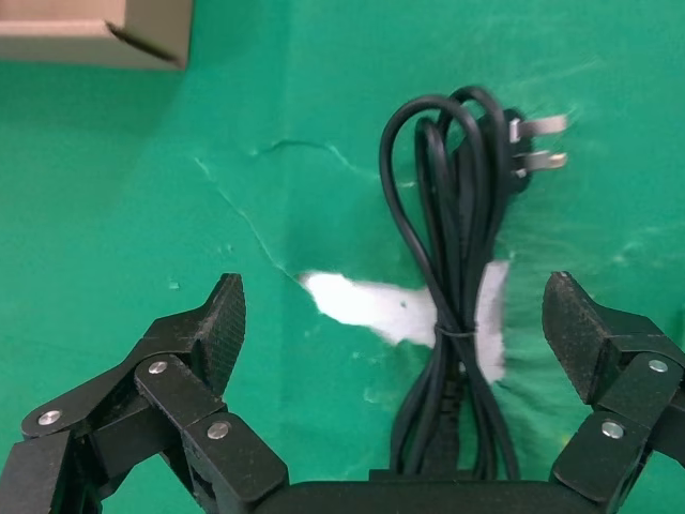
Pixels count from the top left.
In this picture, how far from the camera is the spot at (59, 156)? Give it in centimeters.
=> I'd say 29.2 cm.
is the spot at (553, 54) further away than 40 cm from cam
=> No
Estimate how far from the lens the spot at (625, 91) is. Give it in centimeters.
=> It's roughly 19.5 cm from the lens.
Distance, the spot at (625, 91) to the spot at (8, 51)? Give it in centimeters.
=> Around 31.9 cm, point to point.
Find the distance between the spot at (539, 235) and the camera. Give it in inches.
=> The spot at (539, 235) sits about 8.3 in away.
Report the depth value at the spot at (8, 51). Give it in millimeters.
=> Its depth is about 268 mm.
